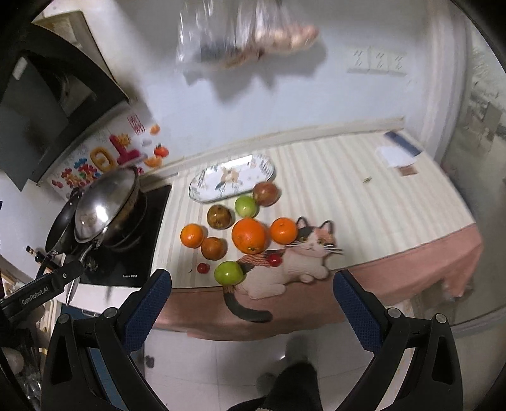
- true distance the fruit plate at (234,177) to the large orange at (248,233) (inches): 10.5
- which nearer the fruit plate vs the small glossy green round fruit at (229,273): small glossy green round fruit
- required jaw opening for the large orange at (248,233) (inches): 3.1
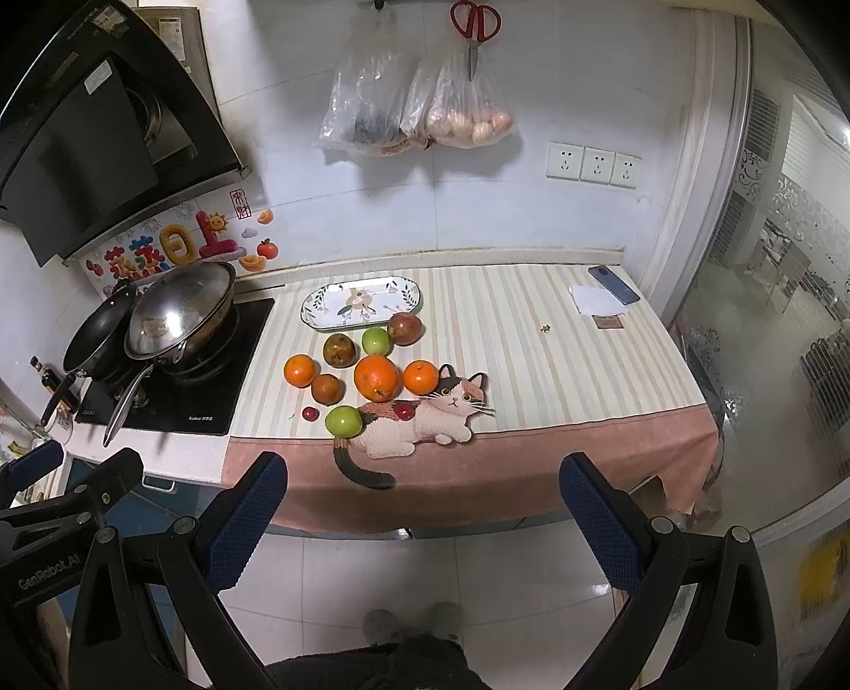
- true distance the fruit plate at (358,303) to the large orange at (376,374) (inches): 10.8
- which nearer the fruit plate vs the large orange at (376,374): large orange
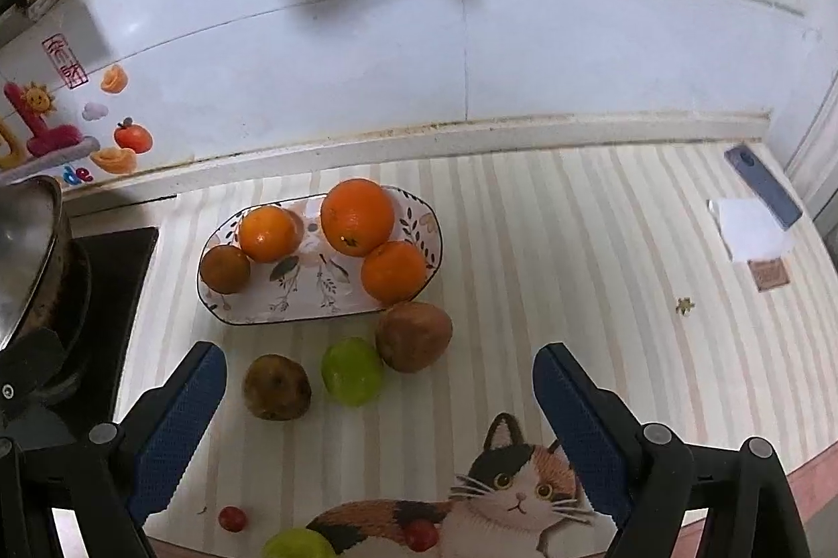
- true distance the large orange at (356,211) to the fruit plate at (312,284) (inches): 4.0
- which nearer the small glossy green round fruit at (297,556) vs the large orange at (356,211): small glossy green round fruit
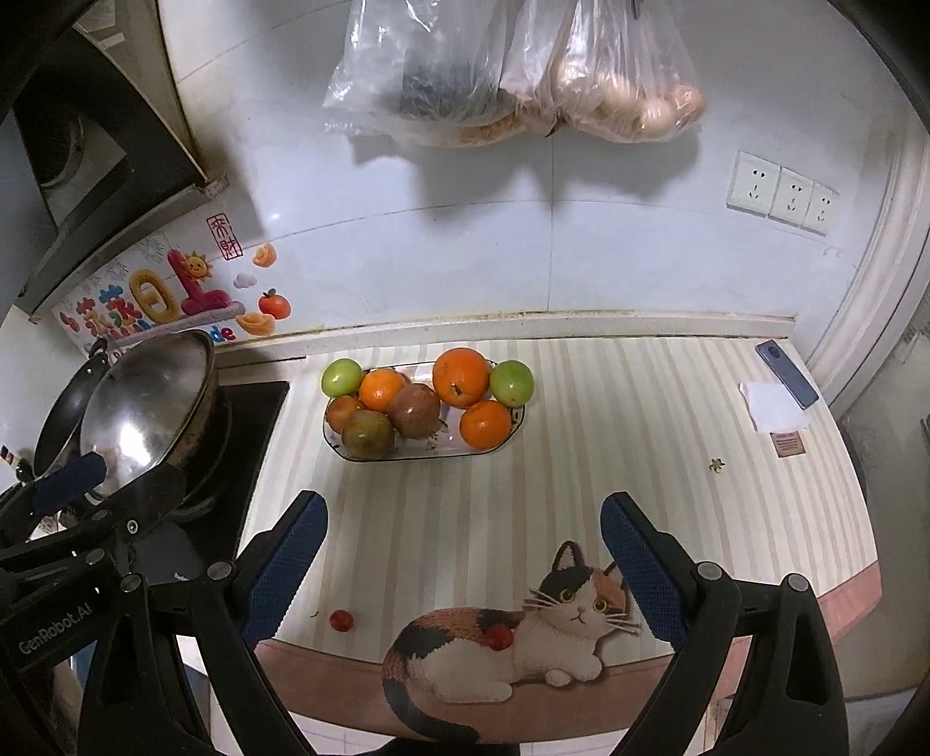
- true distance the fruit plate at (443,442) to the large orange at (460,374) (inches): 3.6
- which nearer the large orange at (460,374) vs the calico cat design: calico cat design
